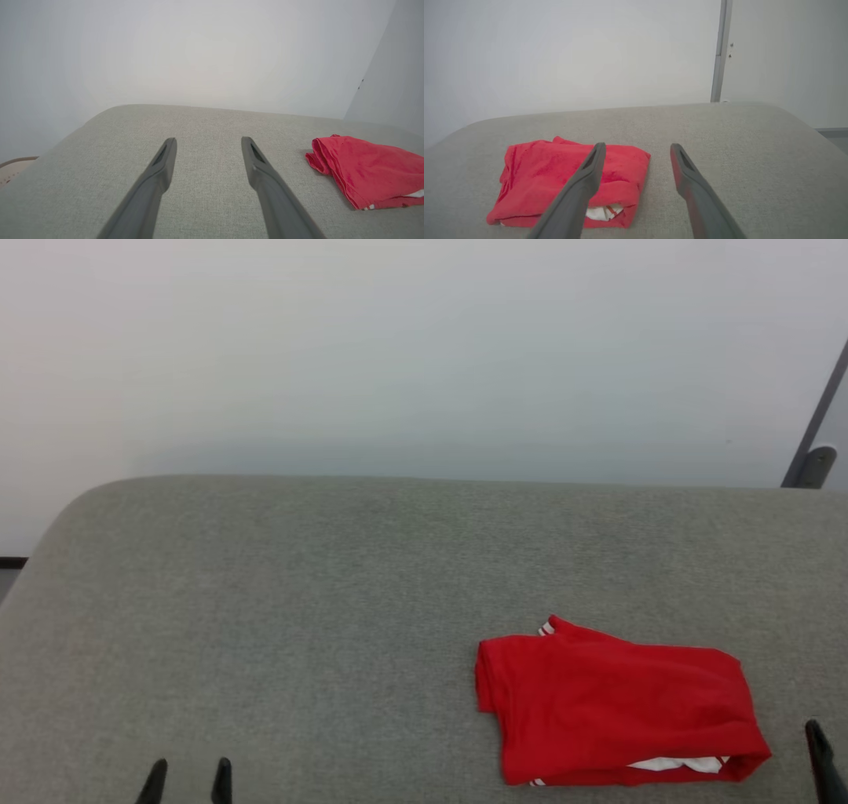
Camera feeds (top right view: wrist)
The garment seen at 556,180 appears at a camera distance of 8.5 inches.
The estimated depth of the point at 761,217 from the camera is 7.1 inches.
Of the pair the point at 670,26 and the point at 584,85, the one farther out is the point at 584,85.
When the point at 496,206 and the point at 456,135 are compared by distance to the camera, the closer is the point at 496,206.
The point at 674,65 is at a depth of 22.5 inches.
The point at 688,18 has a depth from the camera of 19.2 inches.
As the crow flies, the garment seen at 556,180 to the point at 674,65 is 19.9 inches.
